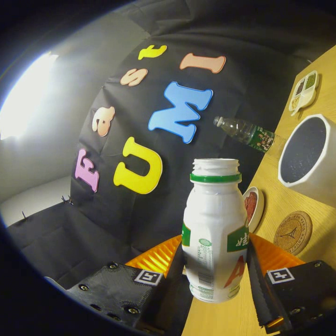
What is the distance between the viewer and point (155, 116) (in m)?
0.801

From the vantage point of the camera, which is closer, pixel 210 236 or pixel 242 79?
pixel 210 236

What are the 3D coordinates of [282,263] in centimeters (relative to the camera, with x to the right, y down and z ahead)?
(6.6, 7.1, 5.8)

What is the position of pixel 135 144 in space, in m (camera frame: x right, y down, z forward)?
(-0.194, -0.150, 0.857)

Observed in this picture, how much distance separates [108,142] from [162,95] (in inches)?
18.18

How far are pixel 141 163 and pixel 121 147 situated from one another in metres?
0.183

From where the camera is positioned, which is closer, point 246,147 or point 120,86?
point 246,147

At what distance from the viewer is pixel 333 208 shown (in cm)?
9.1

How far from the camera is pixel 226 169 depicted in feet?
0.305

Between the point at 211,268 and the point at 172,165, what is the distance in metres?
0.703

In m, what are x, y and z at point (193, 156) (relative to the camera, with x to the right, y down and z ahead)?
(0.120, -0.064, 0.741)

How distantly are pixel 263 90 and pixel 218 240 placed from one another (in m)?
0.827

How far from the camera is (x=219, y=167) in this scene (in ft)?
0.306

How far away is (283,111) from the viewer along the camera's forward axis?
547 millimetres

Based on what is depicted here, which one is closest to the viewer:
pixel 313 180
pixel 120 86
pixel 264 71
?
pixel 313 180

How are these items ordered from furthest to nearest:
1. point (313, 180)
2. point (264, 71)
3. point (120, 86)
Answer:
point (120, 86) → point (264, 71) → point (313, 180)

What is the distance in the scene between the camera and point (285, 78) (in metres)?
0.511

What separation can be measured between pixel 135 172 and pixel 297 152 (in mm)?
826

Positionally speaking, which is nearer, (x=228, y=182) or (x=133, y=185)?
(x=228, y=182)

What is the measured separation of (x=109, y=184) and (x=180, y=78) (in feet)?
2.747

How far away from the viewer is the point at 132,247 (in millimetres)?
904

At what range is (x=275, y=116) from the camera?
57.0 cm

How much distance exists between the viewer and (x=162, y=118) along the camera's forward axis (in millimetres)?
788
